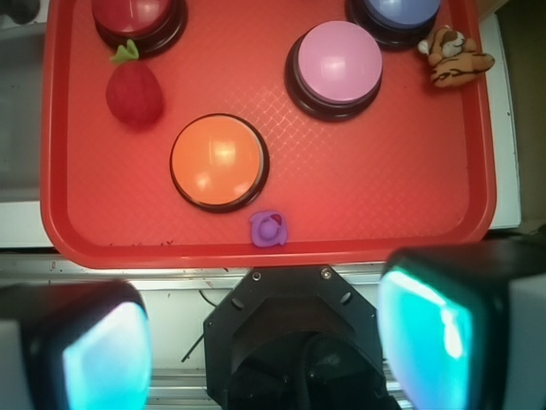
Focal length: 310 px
Q1. After turning the picture upside down, would the red button at pixel [132, 2] end up nearer the top edge than the strawberry at pixel [132, 95]?
A1. no

Q2. Suppose the image is rotated 180 degrees. Which of the red button at pixel [132, 2] or the strawberry at pixel [132, 95] would end up nearer the top edge?
A2. the strawberry

